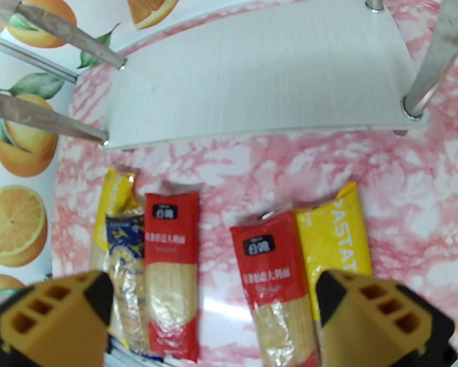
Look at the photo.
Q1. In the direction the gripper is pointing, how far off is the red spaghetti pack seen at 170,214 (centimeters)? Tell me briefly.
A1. Looks like 21.1cm.

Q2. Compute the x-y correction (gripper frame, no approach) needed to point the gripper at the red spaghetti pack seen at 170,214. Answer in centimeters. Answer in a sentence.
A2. The sideways and vertical offset from the gripper's axis to the red spaghetti pack seen at 170,214 is 6.4cm left and 11.9cm down.

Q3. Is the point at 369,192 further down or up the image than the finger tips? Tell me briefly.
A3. In the image, the point at 369,192 appears further up.

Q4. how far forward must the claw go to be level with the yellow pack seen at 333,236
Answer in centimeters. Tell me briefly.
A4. 11.7cm along the approach axis.

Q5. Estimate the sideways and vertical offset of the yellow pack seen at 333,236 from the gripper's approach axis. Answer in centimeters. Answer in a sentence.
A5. Aligning the claw with the yellow pack seen at 333,236 in the gripper's frame takes 12.8cm right and 8.3cm down.

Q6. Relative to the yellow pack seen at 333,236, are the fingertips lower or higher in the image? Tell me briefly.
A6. In the image, the fingertips appear lower than the yellow pack seen at 333,236.

